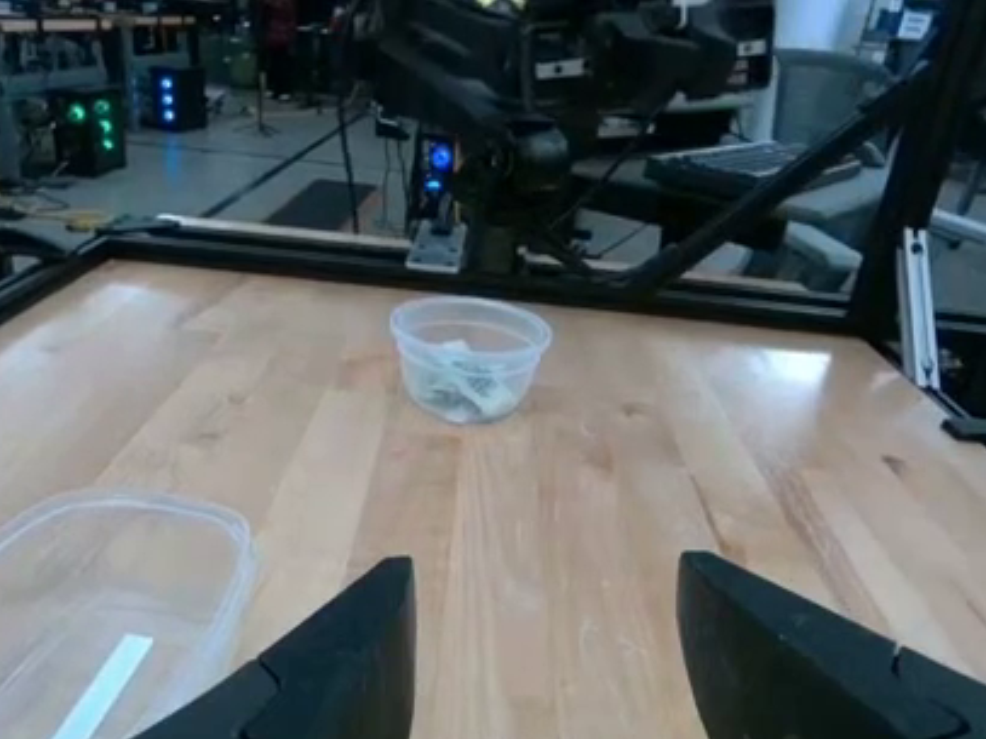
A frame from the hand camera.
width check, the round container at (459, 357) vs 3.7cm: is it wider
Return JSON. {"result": true}
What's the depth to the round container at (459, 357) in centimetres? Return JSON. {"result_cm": 49.1}
